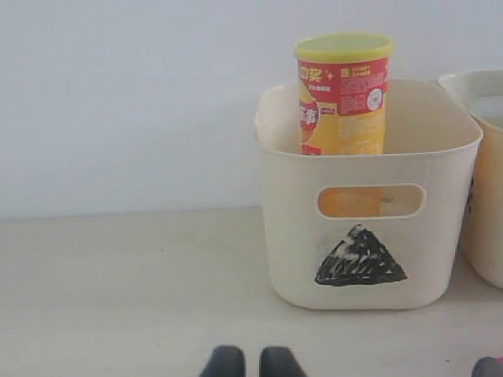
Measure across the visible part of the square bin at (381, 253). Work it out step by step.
Real size ≈ 15.8 cm
Edges: (263, 201), (467, 191)
Size in pixels = √((467 - 263)² + (201 - 191)²) = 204 px
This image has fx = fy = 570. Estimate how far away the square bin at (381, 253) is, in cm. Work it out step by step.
Distance from the camera = focal length × real size / size in pixels = 570 × 15.8 / 204 = 44.1 cm
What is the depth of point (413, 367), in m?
0.426
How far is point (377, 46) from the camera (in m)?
0.401
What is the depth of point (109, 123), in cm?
63.8
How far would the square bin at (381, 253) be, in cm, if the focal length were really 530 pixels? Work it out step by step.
Distance from the camera = focal length × real size / size in pixels = 530 × 15.8 / 204 = 41.0 cm
